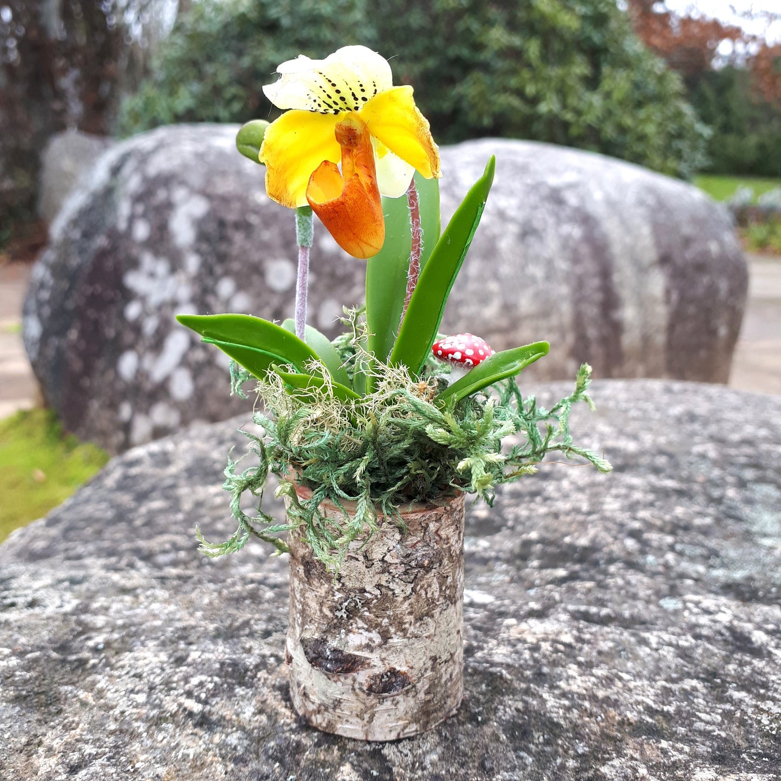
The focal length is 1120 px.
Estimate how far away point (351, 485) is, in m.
0.381
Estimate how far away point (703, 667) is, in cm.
44.0
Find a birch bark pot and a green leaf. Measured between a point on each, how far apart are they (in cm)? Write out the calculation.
Birch bark pot: at (381, 626), depth ≈ 38.7 cm
Green leaf: at (440, 278), depth ≈ 37.3 cm
Difference in the image plane ≈ 12.0 cm
Depth difference = 38.7 - 37.3 = 1.4 cm
Straight-line distance = √(difference in the image plane² + depth difference²) = √(12.0² + 1.4²) = 12.1 cm
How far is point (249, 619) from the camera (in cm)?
47.1
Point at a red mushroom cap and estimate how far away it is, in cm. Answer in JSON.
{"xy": [462, 350], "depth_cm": 38.9}
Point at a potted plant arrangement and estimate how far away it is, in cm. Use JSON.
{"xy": [375, 407], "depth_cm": 37.4}
